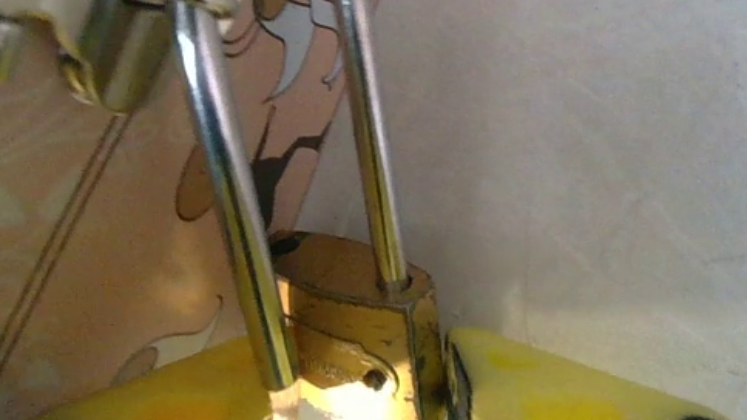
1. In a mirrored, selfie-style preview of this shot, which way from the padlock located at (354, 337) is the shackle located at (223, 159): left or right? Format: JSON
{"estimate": "right"}
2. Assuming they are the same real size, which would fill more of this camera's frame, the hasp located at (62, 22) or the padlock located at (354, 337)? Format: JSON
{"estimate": "the hasp"}
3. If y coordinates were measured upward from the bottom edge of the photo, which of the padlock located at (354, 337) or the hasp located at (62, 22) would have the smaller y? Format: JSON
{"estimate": "the padlock"}
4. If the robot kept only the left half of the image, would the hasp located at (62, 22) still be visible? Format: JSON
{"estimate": "yes"}
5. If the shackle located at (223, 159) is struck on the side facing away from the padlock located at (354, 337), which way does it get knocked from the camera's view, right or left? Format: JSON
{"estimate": "right"}
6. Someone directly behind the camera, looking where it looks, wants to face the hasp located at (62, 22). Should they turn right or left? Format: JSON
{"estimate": "left"}
